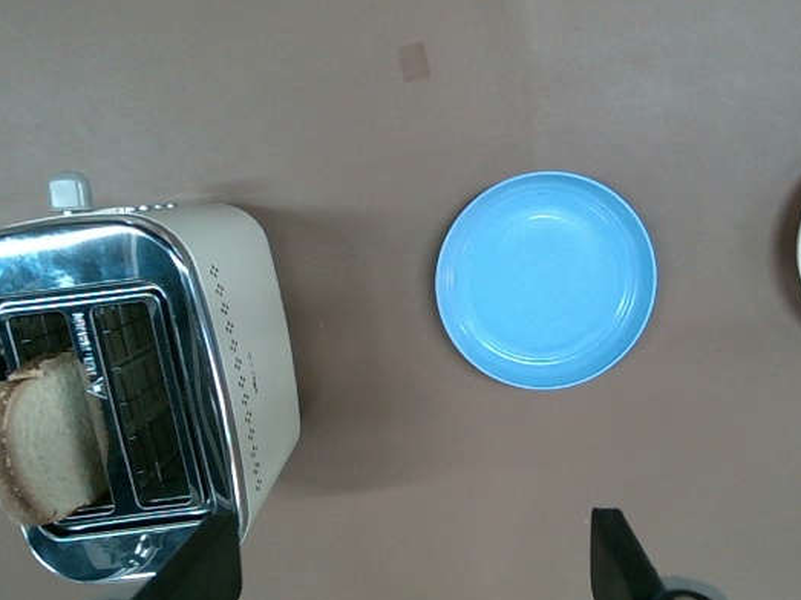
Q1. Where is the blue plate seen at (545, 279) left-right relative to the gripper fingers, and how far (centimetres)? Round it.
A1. 9 cm right

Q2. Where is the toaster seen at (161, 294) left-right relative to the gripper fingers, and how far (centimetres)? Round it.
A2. 17 cm left

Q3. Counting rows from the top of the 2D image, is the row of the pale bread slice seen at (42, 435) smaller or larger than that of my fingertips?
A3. smaller

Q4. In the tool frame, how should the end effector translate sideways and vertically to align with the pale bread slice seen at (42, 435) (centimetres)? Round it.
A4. 24 cm left, 4 cm down

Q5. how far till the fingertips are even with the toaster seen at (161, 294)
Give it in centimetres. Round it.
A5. around 21 cm

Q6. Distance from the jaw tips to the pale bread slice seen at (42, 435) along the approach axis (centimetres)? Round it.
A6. around 19 cm

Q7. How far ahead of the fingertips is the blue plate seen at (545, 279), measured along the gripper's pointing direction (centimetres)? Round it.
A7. around 39 cm

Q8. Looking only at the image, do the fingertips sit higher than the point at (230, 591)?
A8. yes

